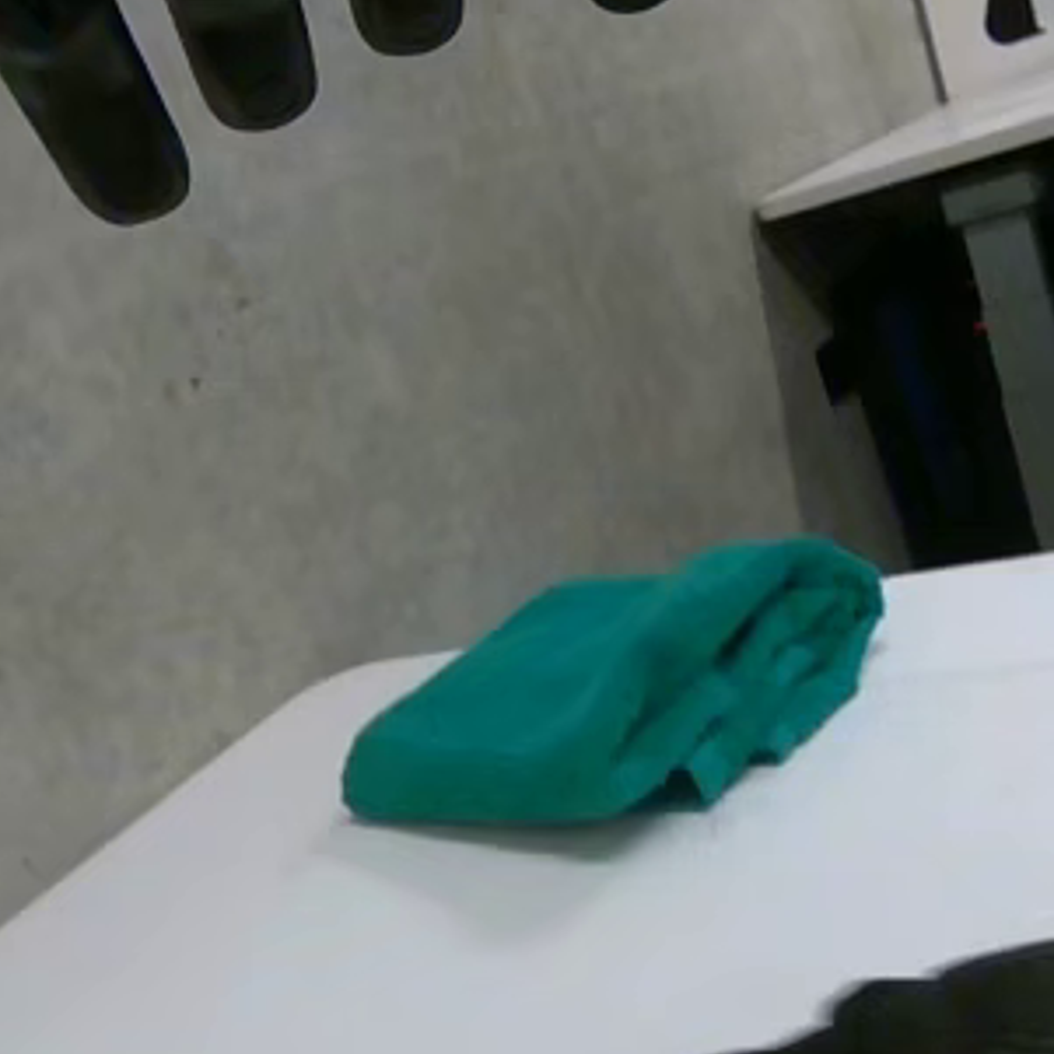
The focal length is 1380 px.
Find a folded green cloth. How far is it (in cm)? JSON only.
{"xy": [635, 695], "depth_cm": 53.5}
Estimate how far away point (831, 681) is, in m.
0.602
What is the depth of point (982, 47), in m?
2.565
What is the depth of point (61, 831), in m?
0.729
